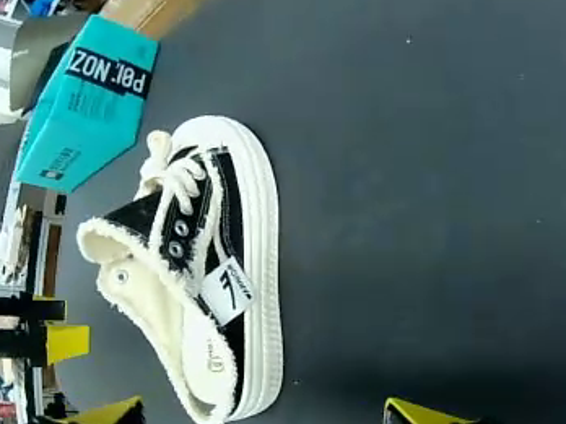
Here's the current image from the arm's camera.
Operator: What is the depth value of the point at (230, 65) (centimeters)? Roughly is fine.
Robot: About 37 cm.
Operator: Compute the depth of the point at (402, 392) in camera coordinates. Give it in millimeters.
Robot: Somewhere near 176 mm.
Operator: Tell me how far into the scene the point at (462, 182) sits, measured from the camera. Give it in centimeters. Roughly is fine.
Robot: Approximately 19 cm.
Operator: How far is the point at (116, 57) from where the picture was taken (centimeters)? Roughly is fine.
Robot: Maybe 47 cm.
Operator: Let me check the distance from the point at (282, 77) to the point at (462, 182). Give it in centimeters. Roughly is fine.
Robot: Straight line: 20 cm.
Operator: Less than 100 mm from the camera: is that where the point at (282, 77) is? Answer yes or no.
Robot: No
